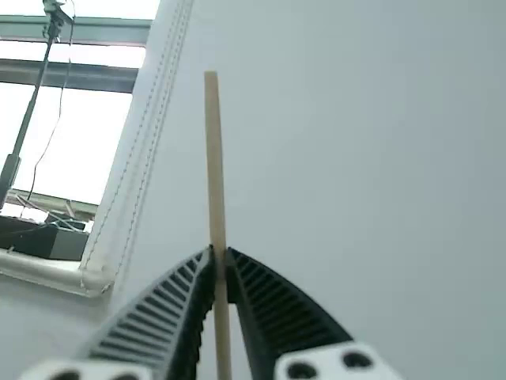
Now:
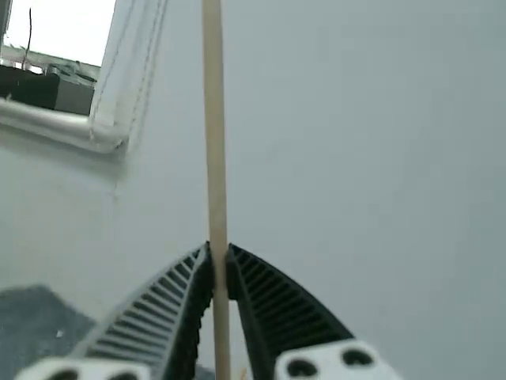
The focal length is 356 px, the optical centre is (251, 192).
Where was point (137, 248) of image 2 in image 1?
hidden
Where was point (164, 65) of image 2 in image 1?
[149, 218]
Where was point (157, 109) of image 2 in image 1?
[142, 255]
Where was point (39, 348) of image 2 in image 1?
out of view
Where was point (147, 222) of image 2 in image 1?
hidden
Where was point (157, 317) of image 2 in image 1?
on the gripper
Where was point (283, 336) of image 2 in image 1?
on the gripper
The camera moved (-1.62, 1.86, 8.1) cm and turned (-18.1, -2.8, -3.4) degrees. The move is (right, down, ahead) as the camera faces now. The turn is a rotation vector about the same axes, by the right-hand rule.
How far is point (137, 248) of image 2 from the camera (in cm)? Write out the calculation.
Same point in image 1: hidden, so can't triangulate
Depth ≈ 47.1 cm
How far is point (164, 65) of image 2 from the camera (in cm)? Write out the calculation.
Same point in image 1: (149, 218)
Lens distortion: small
With the camera's turn undone = (149, 218) rotated by (18.1, 2.8, 3.4) degrees = (167, 98)
Shift in y = 98 − 65 = 33 px
Pixels from centre = 98 − 192 = -94 px
Depth = (focal length × move down − pixels from centre × move ahead) ÷ shift = (356 × 1.86 − (-94) × 8.1) ÷ 33 = (662.16 − (-761.4)) ÷ 33 = 1423.56 ÷ 33 = 43.1 cm
